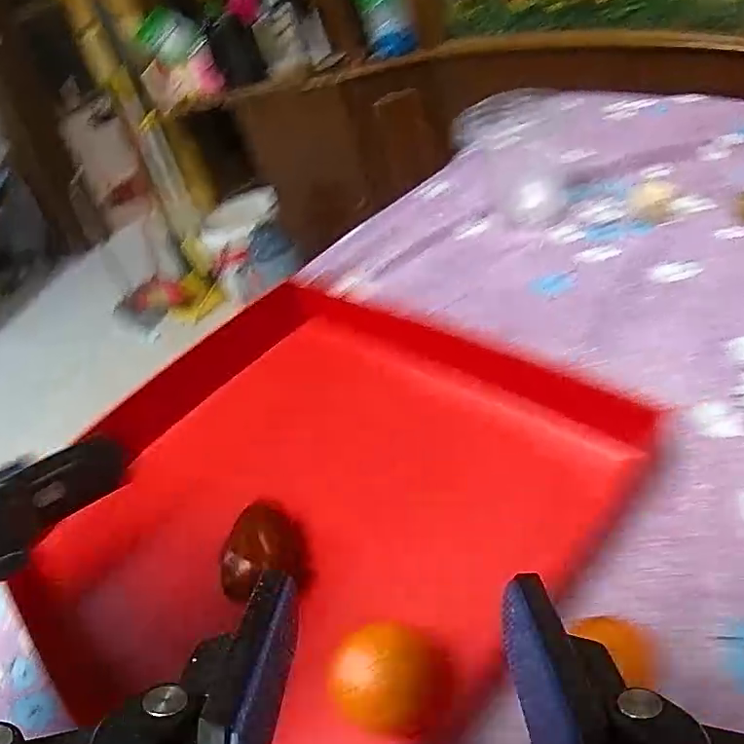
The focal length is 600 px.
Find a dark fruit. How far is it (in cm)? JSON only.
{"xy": [261, 543], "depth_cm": 22.8}
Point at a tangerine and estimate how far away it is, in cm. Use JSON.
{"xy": [629, 645], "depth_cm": 16.2}
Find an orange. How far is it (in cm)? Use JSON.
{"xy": [386, 671], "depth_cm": 16.6}
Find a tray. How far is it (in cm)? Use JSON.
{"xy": [434, 465], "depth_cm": 26.2}
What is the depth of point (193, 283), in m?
2.15
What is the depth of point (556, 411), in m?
0.26
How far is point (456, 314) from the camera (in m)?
0.35
